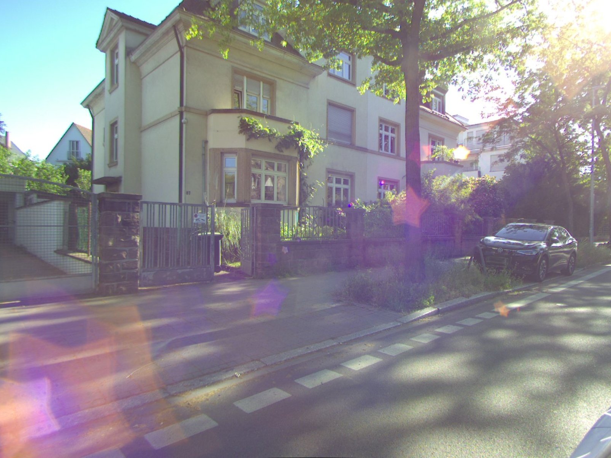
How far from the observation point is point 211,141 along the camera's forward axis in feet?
44.2

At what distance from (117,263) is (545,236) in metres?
11.3

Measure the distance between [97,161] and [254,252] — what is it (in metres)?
16.4

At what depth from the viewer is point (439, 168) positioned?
22873 mm

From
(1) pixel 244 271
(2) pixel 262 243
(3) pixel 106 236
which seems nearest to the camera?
(3) pixel 106 236

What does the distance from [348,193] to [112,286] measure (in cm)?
1401

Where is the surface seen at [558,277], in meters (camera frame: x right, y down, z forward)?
(7.72, 1.41, 11.42)

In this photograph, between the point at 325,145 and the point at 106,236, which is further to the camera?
the point at 325,145

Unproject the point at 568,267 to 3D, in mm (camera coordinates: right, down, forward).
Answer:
(8588, 1211, 12260)

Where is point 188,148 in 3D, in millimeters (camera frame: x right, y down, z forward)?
(-4058, -2697, 13195)

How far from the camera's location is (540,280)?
10.5m

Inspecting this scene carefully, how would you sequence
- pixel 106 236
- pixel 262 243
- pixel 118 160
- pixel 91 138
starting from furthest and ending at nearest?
pixel 91 138
pixel 118 160
pixel 262 243
pixel 106 236

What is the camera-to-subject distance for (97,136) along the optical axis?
70.3 ft

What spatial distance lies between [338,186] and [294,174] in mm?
6793

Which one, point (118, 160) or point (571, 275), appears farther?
point (118, 160)

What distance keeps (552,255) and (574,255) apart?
2212 mm

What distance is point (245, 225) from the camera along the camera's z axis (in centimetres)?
1001

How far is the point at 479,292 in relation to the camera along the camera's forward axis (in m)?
8.04

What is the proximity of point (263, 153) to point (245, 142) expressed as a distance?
83 cm

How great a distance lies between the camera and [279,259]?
960 centimetres

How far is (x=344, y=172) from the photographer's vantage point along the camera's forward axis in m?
18.7

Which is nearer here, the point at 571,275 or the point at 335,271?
the point at 335,271

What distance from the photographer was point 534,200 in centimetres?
2660
